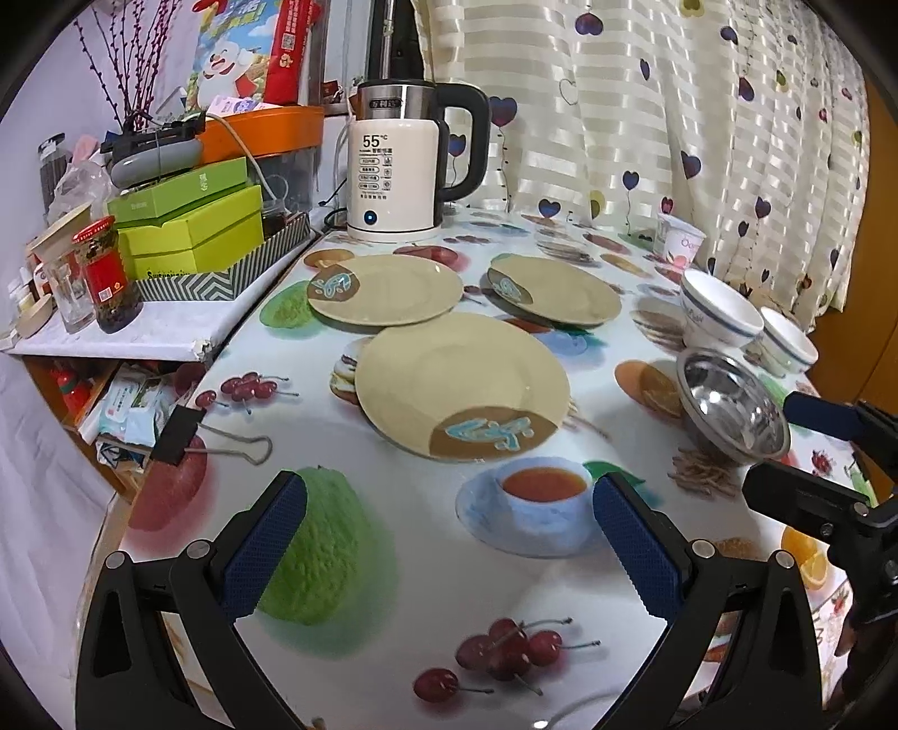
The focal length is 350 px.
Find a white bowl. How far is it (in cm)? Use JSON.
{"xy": [722, 320], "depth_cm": 25.2}
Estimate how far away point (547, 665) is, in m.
0.112
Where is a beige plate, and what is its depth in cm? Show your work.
Pixel: (459, 386)
Endpoints: (356, 386), (568, 386)
Apparent size = 568 - 356 = 212 px
True size: about 14.9 cm
Depth = focal length * true size / apparent size = 350 * 14.9 / 212 = 24.6 cm
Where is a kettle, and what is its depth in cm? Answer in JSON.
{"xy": [397, 194], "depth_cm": 41.2}
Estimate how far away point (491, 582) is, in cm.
14.6
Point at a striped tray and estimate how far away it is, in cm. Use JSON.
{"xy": [216, 284], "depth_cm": 31.0}
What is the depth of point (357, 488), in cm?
18.0
